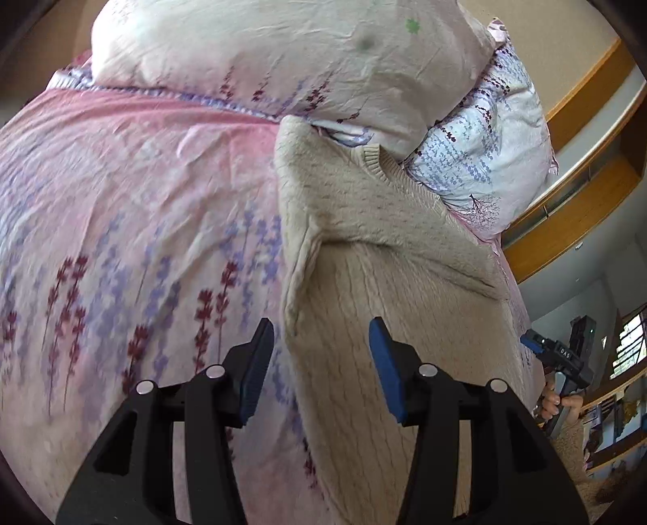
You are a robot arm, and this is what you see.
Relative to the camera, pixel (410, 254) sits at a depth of 0.26 meters.
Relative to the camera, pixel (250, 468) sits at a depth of 0.09 meters.
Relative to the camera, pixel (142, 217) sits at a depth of 0.13 meters.
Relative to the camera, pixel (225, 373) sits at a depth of 0.07 meters.
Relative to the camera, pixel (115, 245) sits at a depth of 0.11 meters.
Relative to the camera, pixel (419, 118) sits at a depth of 0.31 meters.
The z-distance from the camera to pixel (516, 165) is 0.38 meters.
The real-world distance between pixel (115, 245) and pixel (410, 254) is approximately 0.27 meters.
